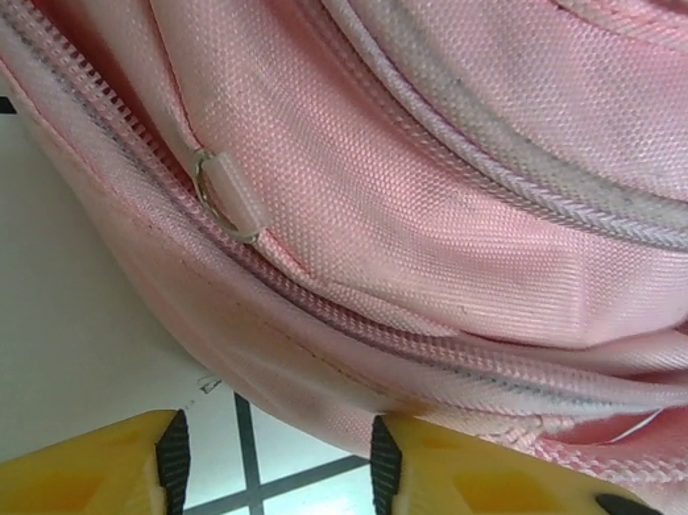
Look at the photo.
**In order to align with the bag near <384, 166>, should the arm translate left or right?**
right

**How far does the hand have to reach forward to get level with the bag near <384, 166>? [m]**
0.010

